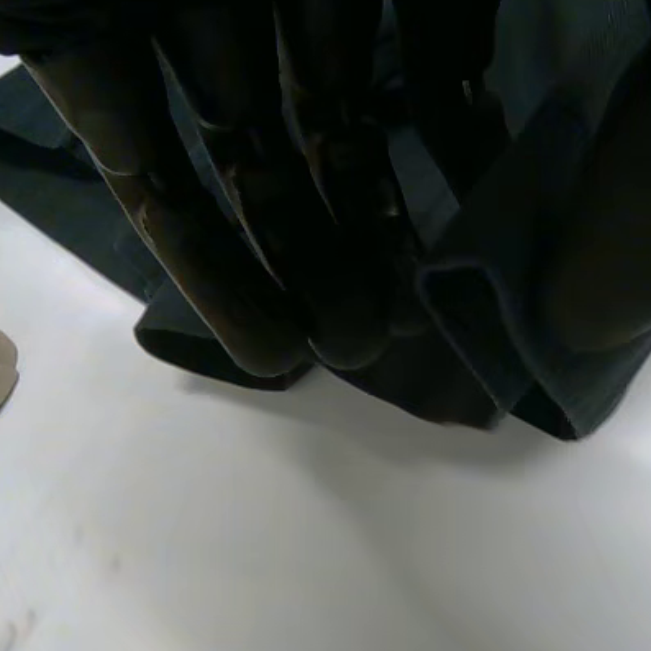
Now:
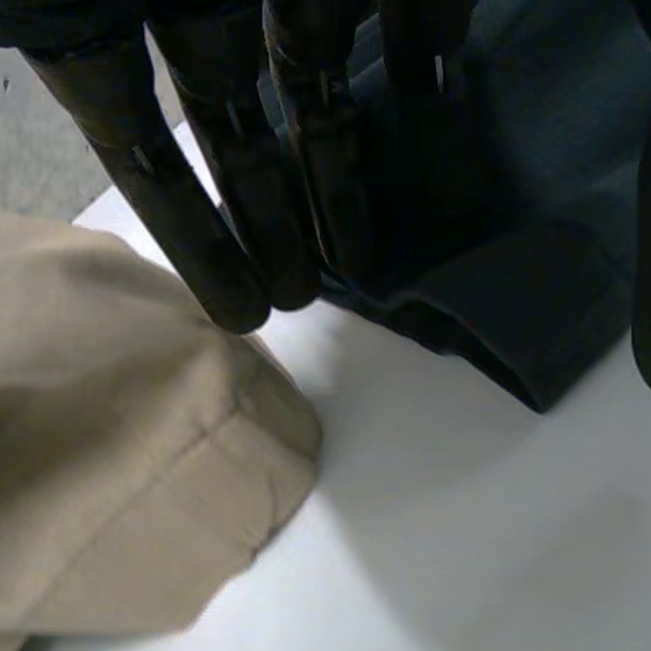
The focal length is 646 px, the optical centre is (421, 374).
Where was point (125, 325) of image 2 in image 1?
out of view
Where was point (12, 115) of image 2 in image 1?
out of view
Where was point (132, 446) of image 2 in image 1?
out of view
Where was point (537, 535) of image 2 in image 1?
[129, 378]
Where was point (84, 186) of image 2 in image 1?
out of view
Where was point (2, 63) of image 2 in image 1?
out of view
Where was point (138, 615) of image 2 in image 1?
out of view
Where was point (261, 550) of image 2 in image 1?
out of view
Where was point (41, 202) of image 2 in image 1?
out of view
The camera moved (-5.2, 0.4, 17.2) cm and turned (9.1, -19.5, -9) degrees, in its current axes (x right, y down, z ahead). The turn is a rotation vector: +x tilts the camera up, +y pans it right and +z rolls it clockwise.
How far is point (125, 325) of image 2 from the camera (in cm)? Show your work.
Same point in image 1: out of view, so can't triangulate
Depth: about 13.8 cm
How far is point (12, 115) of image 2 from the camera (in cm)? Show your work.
Same point in image 1: out of view, so can't triangulate
Depth: about 49.4 cm
